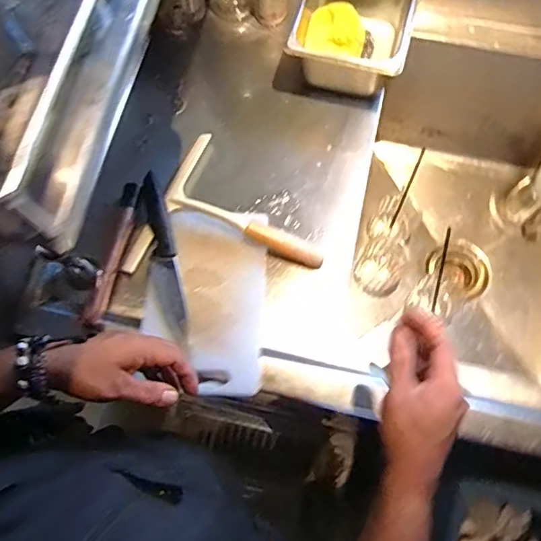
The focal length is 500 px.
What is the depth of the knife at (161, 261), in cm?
64.2
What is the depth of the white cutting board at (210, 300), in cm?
63.3
